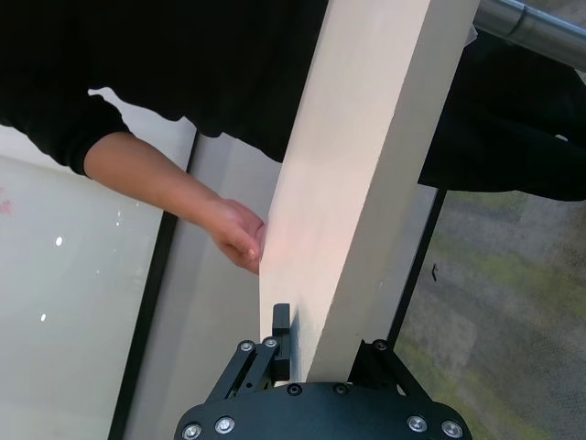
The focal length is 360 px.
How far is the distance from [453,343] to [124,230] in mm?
1196

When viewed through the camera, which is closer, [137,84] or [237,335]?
[137,84]

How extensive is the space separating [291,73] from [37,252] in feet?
3.84

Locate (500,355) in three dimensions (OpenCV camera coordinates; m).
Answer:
(0.595, 0.369, 1.001)

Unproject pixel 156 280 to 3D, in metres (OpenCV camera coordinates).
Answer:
(-0.489, 0.211, 1.321)

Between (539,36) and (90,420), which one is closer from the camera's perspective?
(539,36)

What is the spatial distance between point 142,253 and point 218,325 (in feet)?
1.31

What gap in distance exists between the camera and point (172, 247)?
132.1 cm

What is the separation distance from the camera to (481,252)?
117.3cm

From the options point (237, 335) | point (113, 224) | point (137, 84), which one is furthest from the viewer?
point (237, 335)

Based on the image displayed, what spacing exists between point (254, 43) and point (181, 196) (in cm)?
24.0

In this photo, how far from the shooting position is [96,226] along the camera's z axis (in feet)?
4.13

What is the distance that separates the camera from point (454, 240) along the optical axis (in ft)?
4.32

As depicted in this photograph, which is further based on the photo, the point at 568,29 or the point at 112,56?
the point at 112,56

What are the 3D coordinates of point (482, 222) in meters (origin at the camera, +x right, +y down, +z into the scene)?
(0.651, -0.005, 1.204)

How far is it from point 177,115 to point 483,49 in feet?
1.80

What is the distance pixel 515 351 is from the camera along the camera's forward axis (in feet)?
3.15

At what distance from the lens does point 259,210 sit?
1353mm

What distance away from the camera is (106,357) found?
1342 millimetres

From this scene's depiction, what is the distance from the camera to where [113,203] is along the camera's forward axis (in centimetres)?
125.7

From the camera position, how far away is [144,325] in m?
1.34

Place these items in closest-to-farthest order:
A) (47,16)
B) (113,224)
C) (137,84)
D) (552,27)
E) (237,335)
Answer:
1. (552,27)
2. (47,16)
3. (137,84)
4. (113,224)
5. (237,335)

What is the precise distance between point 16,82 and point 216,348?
115.1 centimetres
